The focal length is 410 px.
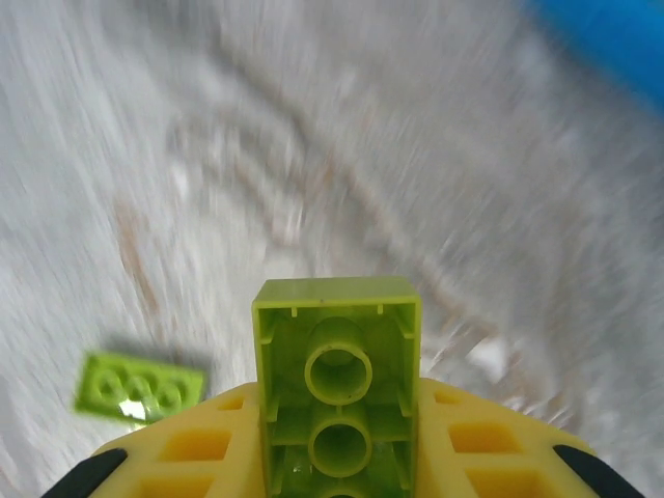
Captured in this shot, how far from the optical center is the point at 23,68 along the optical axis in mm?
250

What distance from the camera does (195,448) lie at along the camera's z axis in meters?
0.07

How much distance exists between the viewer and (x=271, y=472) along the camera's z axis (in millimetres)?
62

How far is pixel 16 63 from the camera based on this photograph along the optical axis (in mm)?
250

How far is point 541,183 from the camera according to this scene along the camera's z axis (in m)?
0.23

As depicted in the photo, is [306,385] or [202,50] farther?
[202,50]

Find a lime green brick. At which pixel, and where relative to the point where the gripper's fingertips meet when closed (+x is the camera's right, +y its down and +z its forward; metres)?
(337, 384), offset (0.000, -0.008, -0.012)

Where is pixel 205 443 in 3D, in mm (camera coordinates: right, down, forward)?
(-22, 34, 71)

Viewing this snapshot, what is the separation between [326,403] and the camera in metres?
0.08

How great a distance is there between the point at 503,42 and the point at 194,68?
0.626ft

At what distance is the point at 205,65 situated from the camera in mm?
248

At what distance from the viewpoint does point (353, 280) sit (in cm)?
8.9

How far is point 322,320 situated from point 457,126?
0.19 metres

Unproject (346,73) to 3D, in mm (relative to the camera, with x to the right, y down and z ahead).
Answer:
(8, -107, 246)

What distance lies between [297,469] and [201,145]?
0.20m

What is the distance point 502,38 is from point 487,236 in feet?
0.41

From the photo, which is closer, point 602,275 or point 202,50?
point 602,275

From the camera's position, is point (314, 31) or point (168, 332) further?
point (314, 31)
